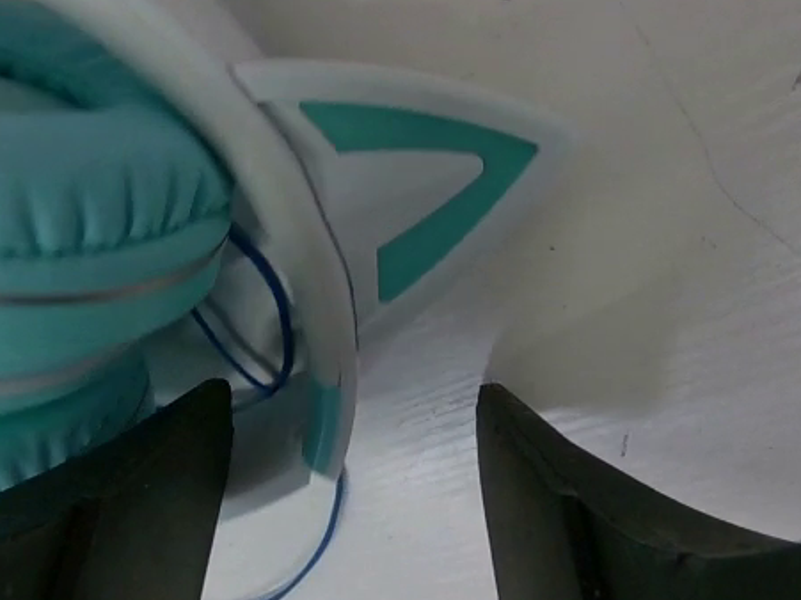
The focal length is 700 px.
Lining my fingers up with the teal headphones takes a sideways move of 4 cm to the left.
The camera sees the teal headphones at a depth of 8 cm.
